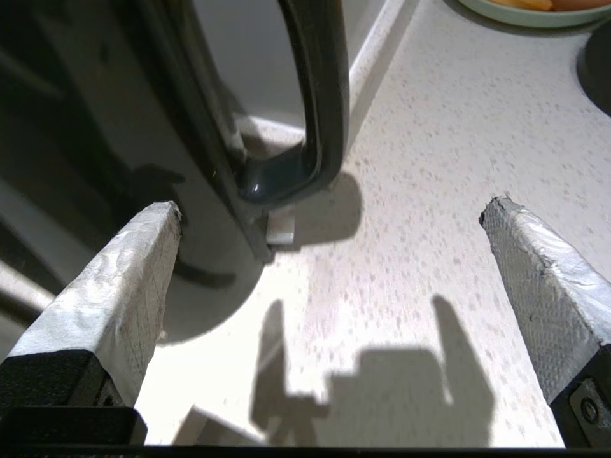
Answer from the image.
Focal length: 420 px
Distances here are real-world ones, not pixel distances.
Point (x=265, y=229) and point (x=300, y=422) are 117 mm apart.
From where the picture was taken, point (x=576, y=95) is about 341 mm away.
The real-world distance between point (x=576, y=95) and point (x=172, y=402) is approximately 382 mm.
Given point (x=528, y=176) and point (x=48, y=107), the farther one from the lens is point (x=528, y=176).
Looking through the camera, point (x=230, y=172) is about 204 mm away.
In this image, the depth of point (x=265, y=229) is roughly 266 mm.
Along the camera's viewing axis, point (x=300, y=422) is 237 mm out.
